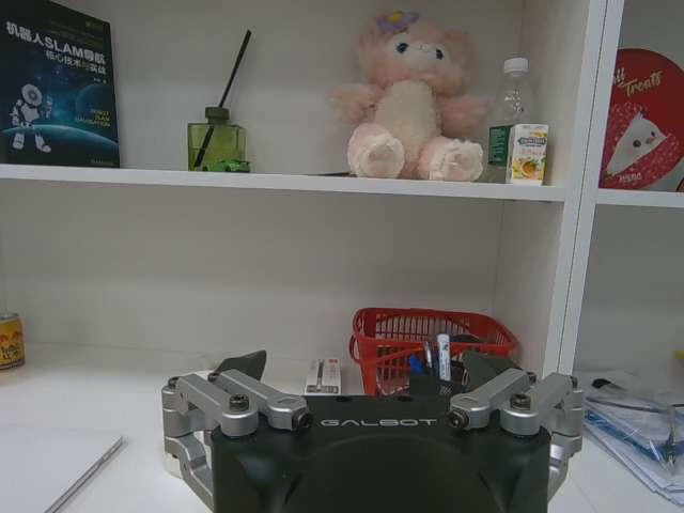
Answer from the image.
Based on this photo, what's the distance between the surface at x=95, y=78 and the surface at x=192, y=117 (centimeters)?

16.6 cm

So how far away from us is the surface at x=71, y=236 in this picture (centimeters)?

80.7 cm

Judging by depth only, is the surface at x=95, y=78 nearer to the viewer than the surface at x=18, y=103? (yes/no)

no

